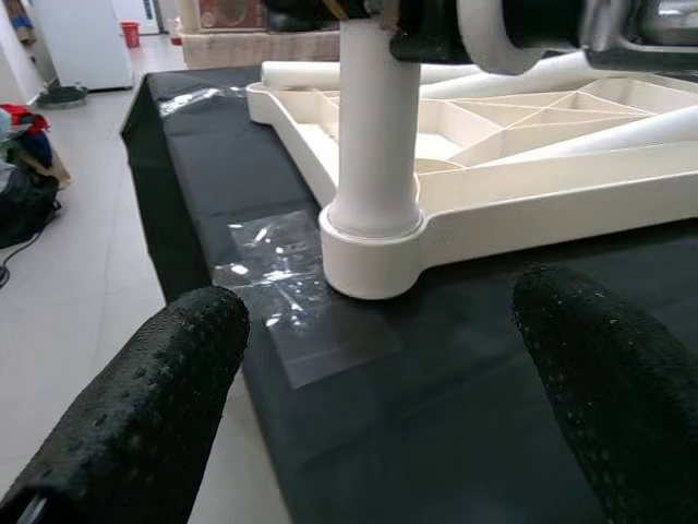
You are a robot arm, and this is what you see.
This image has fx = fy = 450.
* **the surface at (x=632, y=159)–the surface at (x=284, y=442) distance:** 29.8 centimeters
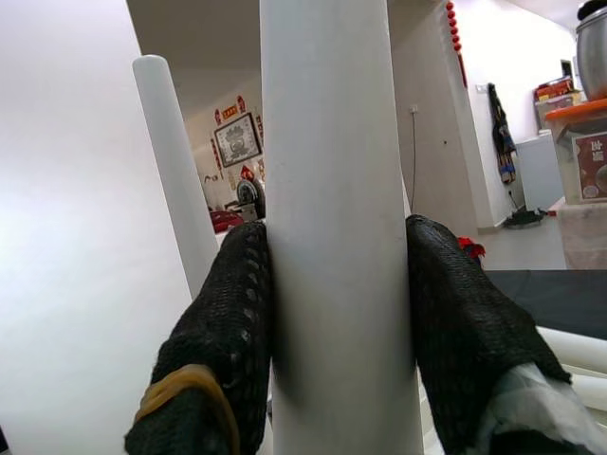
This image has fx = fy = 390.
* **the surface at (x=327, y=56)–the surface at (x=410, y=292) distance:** 5.2 centimeters
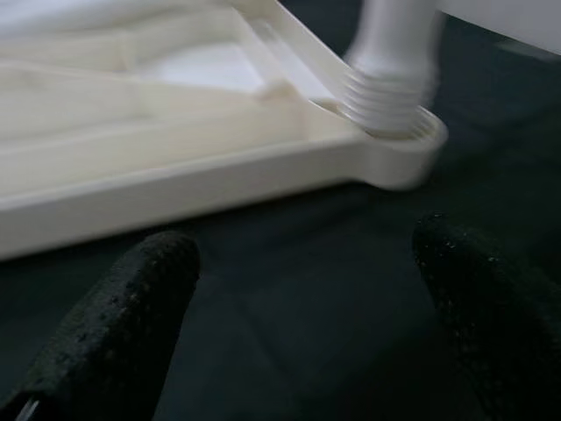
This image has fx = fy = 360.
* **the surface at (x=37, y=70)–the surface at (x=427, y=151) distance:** 27.1 centimeters
